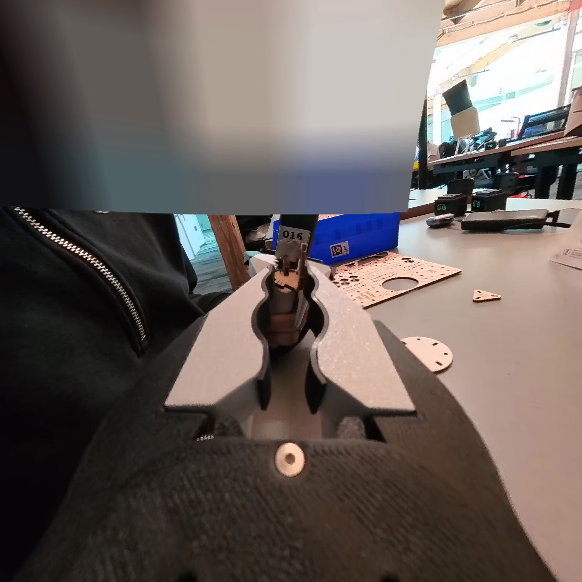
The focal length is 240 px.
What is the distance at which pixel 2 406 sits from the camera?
0.125m

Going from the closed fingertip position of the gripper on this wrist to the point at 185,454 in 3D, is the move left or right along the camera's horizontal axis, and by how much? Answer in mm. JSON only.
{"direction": "left", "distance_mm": 22}

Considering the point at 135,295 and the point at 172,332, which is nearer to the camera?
the point at 135,295

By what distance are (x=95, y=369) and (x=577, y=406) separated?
1.093 feet

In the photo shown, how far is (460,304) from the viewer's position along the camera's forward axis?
0.992 ft

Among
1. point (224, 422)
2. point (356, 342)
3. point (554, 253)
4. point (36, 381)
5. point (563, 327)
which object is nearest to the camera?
point (224, 422)

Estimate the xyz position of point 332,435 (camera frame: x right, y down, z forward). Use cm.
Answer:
(3.1, 11.0, 18.6)

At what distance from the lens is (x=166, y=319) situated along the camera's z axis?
0.840 ft

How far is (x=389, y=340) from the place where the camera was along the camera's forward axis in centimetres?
8.4

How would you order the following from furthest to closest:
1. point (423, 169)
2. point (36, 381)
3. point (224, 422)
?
1. point (423, 169)
2. point (36, 381)
3. point (224, 422)

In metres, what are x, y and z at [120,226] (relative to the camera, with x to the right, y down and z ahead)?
(-0.159, -0.060, 0.228)

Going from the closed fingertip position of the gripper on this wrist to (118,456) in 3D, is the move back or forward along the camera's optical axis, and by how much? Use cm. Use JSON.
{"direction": "back", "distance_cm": 9.9}

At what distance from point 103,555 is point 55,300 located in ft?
0.605

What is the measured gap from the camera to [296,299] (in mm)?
264

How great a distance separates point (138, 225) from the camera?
0.250 meters

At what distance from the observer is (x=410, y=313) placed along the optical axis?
1.021 feet

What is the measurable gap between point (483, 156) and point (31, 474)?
9.892 ft

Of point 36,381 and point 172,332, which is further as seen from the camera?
point 172,332

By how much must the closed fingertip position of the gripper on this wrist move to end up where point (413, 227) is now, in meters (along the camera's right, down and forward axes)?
(0.345, -0.165, 0.534)

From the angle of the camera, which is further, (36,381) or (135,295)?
(135,295)

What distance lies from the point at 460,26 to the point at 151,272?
765.8 cm

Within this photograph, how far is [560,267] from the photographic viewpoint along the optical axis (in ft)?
1.069

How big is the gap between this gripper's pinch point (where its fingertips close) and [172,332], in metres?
0.176

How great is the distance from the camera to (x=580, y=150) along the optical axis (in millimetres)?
1544

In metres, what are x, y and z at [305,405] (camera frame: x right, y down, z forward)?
(0.013, 0.103, 0.219)

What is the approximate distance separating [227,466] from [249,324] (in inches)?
1.86

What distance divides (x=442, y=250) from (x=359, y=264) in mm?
158
